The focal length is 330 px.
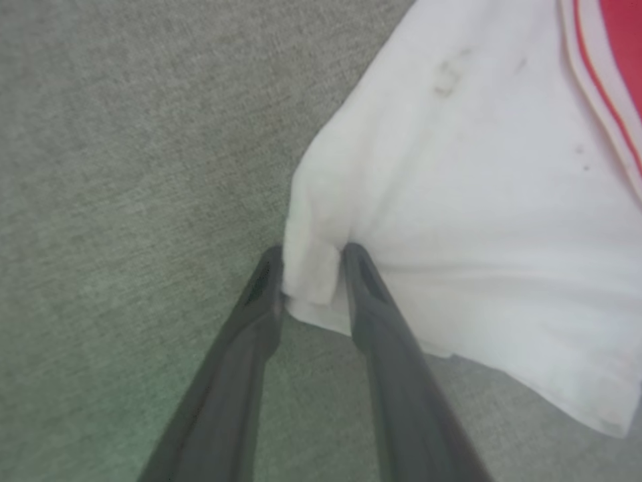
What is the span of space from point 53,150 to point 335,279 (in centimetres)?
8.5

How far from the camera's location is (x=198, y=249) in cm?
9.1

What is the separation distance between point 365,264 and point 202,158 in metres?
0.05

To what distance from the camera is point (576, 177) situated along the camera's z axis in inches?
3.85

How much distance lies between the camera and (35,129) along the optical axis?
0.09 m

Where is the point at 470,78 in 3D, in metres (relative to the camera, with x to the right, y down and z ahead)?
(0.045, -0.049, 0.094)

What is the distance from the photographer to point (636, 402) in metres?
0.10

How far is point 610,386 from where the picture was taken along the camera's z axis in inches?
3.99

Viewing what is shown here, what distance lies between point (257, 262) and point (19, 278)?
2.56 inches

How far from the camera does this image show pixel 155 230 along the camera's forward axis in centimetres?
9.0

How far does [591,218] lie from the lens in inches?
3.85

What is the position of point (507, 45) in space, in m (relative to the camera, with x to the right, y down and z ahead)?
(0.057, -0.060, 0.094)

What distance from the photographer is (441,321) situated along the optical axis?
9.8 centimetres

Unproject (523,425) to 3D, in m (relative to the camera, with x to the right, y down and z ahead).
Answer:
(0.064, 0.058, 0.100)

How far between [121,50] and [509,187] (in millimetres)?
118

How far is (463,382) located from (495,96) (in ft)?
0.29

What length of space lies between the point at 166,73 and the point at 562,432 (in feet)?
0.53

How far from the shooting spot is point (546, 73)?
0.10 meters
